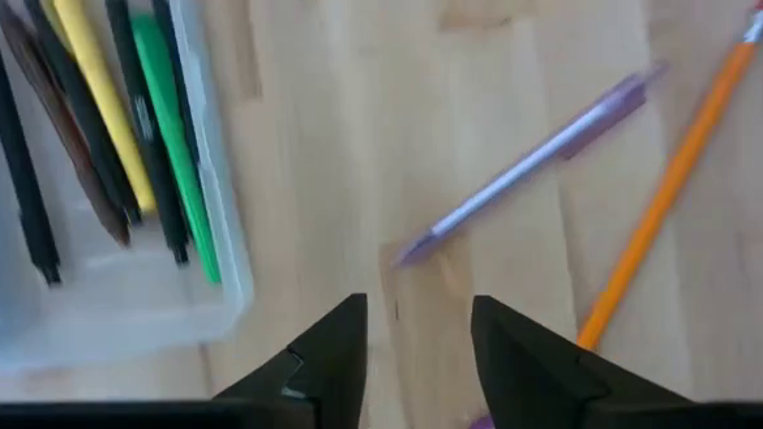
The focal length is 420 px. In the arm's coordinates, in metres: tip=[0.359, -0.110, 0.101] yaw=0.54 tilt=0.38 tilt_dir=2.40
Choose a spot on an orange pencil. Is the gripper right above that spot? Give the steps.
Orange pencil: pixel (727, 80)
Where the gripper would land: (428, 277)
Offset right in the picture ≈ 0.145 m
Offset up in the picture ≈ 0.095 m
Picture right, in the arm's axes = (cos(yaw), sin(yaw)) = (cos(0.54), sin(0.54)) = (0.858, 0.514)
Picture up, in the arm's axes = (-sin(yaw), cos(yaw)) = (-0.514, 0.858)
Move = offset right · picture right + offset up · picture up = 0.145 · (0.858, 0.514) + 0.095 · (-0.514, 0.858) = (0.076, 0.156) m
Target = tip + move = (0.359, -0.110) + (0.076, 0.156) = (0.435, 0.046) m
Distance to move = √(0.076² + 0.156²) = 0.174 m
Lined up (within 0.02 m)? 0.174 ≥ 0.02, so no
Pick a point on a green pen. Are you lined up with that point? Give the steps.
Green pen: pixel (153, 52)
Where the gripper would land: (428, 277)
Offset right in the picture ≈ -0.130 m
Offset up in the picture ≈ 0.112 m
Picture right, in the arm's axes = (cos(yaw), sin(yaw)) = (cos(0.54), sin(0.54)) = (0.858, 0.514)
Picture up, in the arm's axes = (-sin(yaw), cos(yaw)) = (-0.514, 0.858)
Move = offset right · picture right + offset up · picture up = -0.130 · (0.858, 0.514) + 0.112 · (-0.514, 0.858) = (-0.169, 0.029) m
Target = tip + move = (0.359, -0.110) + (-0.169, 0.029) = (0.190, -0.081) m
Distance to move = √((-0.169)² + 0.029²) = 0.171 m
Lined up (within 0.02 m)? 0.171 ≥ 0.02, so no
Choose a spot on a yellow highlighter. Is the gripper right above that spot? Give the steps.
Yellow highlighter: pixel (98, 72)
Where the gripper would land: (428, 277)
Offset right in the picture ≈ -0.160 m
Offset up in the picture ≈ 0.104 m
Picture right, in the arm's axes = (cos(yaw), sin(yaw)) = (cos(0.54), sin(0.54)) = (0.858, 0.514)
Picture up, in the arm's axes = (-sin(yaw), cos(yaw)) = (-0.514, 0.858)
Move = offset right · picture right + offset up · picture up = -0.160 · (0.858, 0.514) + 0.104 · (-0.514, 0.858) = (-0.191, 0.007) m
Target = tip + move = (0.359, -0.110) + (-0.191, 0.007) = (0.168, -0.103) m
Distance to move = √((-0.191)² + 0.007²) = 0.191 m
Lined up (within 0.02 m)? 0.191 ≥ 0.02, so no
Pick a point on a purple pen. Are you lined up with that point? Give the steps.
Purple pen: pixel (620, 102)
Where the gripper would land: (428, 277)
Offset right in the picture ≈ 0.097 m
Offset up in the picture ≈ 0.088 m
Picture right, in the arm's axes = (cos(yaw), sin(yaw)) = (cos(0.54), sin(0.54)) = (0.858, 0.514)
Picture up, in the arm's axes = (-sin(yaw), cos(yaw)) = (-0.514, 0.858)
Move = offset right · picture right + offset up · picture up = 0.097 · (0.858, 0.514) + 0.088 · (-0.514, 0.858) = (0.038, 0.125) m
Target = tip + move = (0.359, -0.110) + (0.038, 0.125) = (0.397, 0.015) m
Distance to move = √(0.038² + 0.125²) = 0.131 m
Lined up (within 0.02 m)? 0.131 ≥ 0.02, so no
